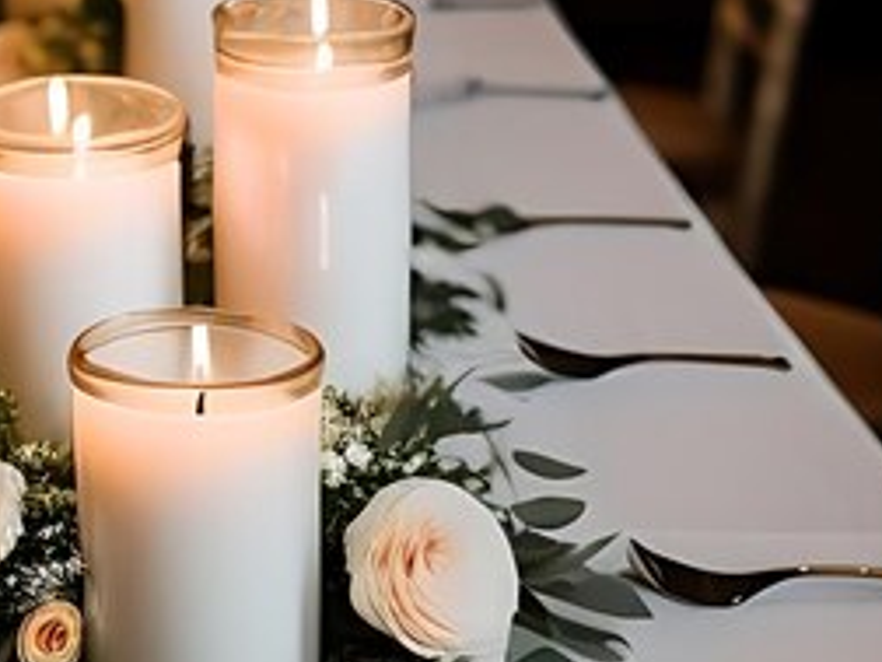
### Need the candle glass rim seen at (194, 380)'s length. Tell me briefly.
Somewhere around 0.3 feet.

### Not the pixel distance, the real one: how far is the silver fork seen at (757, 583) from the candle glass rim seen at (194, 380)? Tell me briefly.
Roughly 1.1 feet.

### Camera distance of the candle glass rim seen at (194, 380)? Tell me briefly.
The candle glass rim seen at (194, 380) sits about 5.2 feet away.

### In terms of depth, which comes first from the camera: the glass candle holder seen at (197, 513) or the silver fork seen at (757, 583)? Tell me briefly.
The glass candle holder is nearer.

